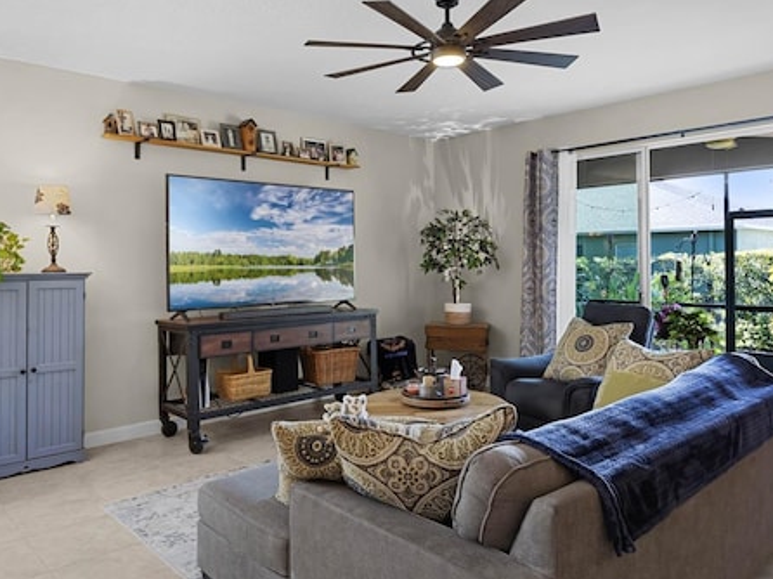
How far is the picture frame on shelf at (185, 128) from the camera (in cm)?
471.1
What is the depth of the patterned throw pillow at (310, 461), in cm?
189.3
